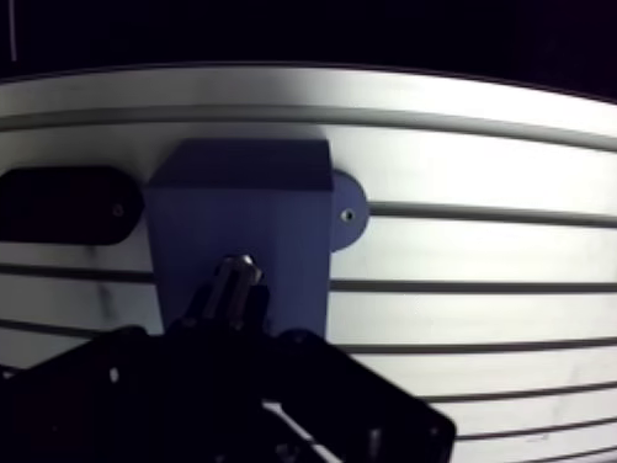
### Based on this photo, what's the distance between the surface at 361,331 and the surface at 391,158? (in inches) A rough figure will do.
roughly 4 inches

### Tell me which of the surface at 391,158 and the surface at 592,392 sits nearer to the lens.
the surface at 391,158

### I'm wondering how far the surface at 15,134 is from the surface at 144,144. (in inches) A rough figure will do.
roughly 3 inches

### Tell me the distance from the viewpoint to the surface at 144,144. (in inches) A rough figure will do.
roughly 9 inches

### Checking: how far is the surface at 15,134 from my camera right now? (in inches) A rough figure will do.
roughly 9 inches

